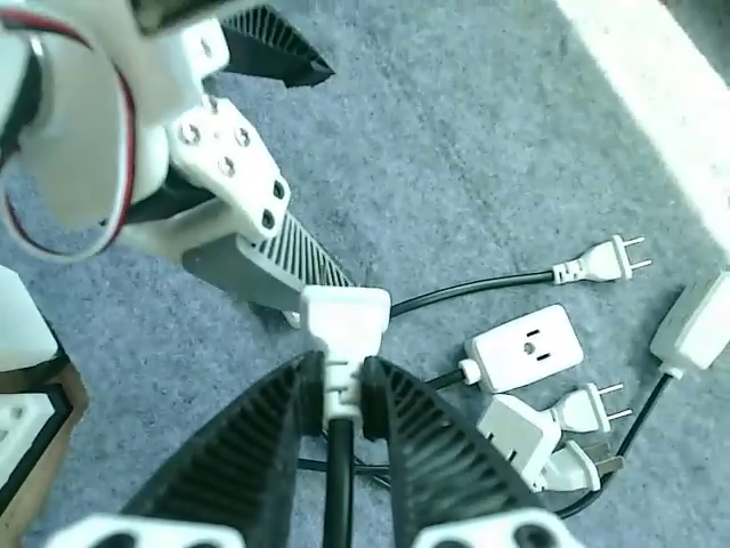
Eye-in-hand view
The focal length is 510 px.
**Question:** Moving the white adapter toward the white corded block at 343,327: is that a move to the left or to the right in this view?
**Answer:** left

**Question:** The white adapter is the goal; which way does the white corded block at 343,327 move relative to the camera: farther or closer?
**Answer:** farther

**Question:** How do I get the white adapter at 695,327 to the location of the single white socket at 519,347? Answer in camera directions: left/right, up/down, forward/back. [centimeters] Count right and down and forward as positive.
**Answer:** (-9.0, +0.9, -1.2)

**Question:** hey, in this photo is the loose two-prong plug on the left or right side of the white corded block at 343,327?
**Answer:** right

